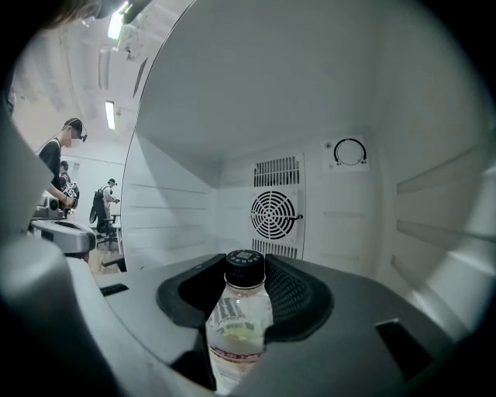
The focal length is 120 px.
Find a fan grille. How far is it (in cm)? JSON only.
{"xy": [273, 215], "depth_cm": 19.4}
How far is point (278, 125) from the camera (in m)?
0.148
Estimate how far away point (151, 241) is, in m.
0.190
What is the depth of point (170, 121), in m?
0.144
